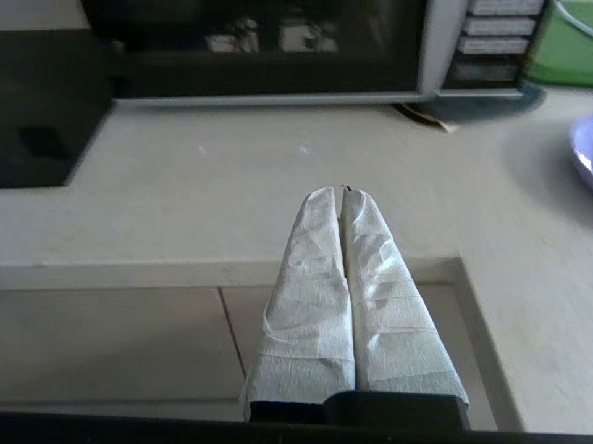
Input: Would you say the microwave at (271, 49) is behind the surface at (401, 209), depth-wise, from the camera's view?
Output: yes
